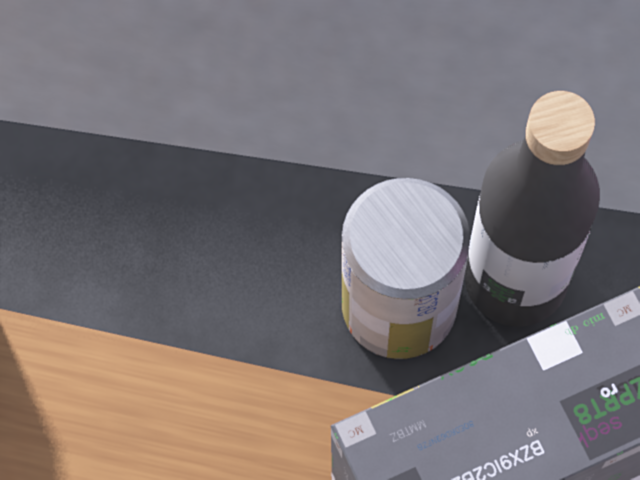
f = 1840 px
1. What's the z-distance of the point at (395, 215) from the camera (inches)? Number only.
37.3
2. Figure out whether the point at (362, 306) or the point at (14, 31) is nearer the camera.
point at (362, 306)
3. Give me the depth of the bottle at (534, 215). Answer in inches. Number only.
35.6
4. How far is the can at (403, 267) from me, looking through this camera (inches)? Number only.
36.9
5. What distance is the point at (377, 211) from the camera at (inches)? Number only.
37.3
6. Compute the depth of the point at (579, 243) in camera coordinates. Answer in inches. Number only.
37.0
